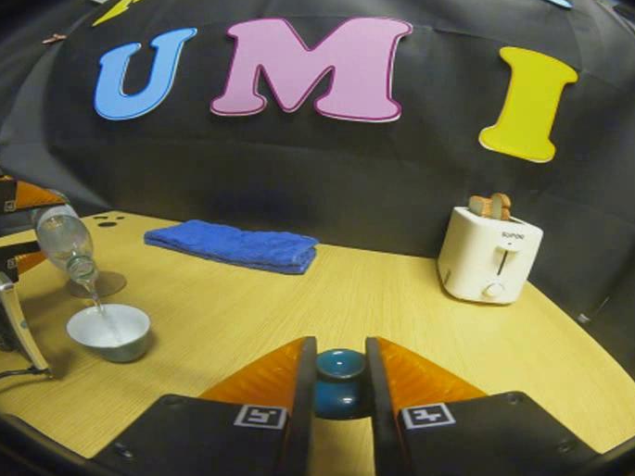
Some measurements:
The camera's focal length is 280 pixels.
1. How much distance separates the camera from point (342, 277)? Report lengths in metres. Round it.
0.45 metres
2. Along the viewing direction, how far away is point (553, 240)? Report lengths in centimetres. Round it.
49 centimetres
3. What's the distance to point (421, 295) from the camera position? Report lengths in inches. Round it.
16 inches
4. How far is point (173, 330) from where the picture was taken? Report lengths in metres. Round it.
0.26 metres
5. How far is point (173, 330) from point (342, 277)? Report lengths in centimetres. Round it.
28 centimetres
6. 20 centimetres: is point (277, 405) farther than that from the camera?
nope
